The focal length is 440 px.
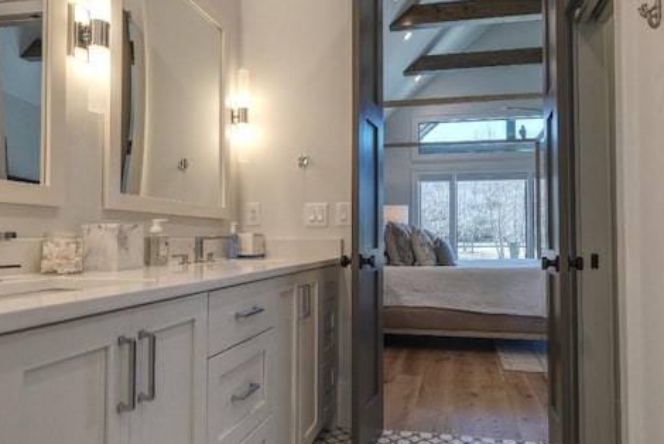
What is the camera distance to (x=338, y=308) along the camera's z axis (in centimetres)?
227

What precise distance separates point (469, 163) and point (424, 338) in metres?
3.98

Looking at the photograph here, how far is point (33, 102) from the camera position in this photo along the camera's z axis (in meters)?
1.35

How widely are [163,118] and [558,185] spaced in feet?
5.37

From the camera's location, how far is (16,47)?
132cm

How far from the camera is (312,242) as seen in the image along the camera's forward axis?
2.35 metres

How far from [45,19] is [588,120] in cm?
202

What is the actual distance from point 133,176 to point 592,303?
195 centimetres

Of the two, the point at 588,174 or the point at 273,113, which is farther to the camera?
the point at 273,113

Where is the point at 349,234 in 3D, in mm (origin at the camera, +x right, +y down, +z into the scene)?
(100, 66, 2321)

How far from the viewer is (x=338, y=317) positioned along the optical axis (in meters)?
2.27

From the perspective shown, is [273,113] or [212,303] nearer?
[212,303]

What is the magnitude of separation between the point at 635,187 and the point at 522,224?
246 inches

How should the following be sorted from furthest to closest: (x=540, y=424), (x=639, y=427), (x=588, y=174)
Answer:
(x=540, y=424) > (x=588, y=174) > (x=639, y=427)

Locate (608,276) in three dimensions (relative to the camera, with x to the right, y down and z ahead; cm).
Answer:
(119, 24, 178)

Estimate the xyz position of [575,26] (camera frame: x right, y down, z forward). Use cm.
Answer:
(108, -87, 187)

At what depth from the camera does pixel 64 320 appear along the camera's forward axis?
0.73 meters

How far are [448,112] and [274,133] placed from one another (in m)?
5.41

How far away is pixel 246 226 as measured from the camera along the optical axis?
248 centimetres

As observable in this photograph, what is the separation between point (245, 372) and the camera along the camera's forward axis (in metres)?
1.31

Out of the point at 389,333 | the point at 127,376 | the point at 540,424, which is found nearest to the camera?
the point at 127,376

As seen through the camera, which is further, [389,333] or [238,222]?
[389,333]

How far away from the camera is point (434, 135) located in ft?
24.1
